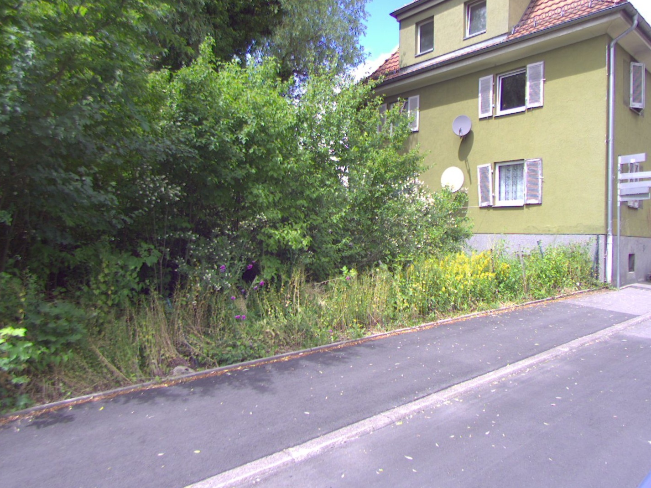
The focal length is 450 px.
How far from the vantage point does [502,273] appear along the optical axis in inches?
369

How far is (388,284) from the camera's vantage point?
7.08m

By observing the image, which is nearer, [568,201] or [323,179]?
[323,179]

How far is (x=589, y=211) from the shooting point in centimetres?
1230

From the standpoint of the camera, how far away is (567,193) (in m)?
12.7

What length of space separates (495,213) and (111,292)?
39.7ft

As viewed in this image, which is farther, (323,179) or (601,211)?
(601,211)

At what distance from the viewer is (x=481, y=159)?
14.6 meters

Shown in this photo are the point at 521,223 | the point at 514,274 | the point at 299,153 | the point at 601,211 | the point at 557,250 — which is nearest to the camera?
the point at 299,153

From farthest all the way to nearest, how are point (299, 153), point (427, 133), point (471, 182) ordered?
point (427, 133) → point (471, 182) → point (299, 153)

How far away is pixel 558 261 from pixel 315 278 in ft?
22.0

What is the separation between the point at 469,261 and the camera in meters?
9.76

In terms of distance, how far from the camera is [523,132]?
13.6 meters

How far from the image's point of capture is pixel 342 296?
659cm

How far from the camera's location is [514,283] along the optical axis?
9.46 metres

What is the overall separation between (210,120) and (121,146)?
1.54m

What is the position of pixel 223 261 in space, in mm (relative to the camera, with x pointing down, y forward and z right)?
(215, 5732, -1302)

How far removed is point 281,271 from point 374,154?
11.5ft

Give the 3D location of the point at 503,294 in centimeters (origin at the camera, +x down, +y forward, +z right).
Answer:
(96, 905, 351)

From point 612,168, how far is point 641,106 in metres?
3.47

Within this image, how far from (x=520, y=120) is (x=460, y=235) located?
169 inches

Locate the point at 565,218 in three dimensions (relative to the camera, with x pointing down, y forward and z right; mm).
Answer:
(-684, 12776, 6680)

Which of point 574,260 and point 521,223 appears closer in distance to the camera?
point 574,260
